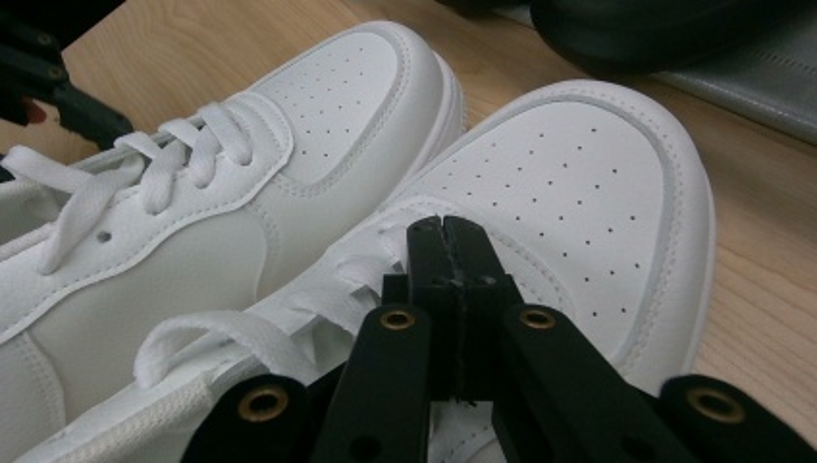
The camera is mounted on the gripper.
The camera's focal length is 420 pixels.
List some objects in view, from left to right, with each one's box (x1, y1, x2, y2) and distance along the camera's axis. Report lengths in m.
white sneaker: [0, 21, 464, 461]; 0.137 m
white sneaker: [21, 81, 715, 461]; 0.130 m
black plastic object: [530, 0, 807, 73]; 0.166 m

